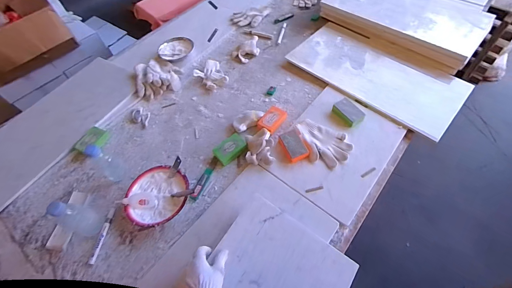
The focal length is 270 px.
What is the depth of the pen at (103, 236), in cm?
73.5
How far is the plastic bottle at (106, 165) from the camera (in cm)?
78.5
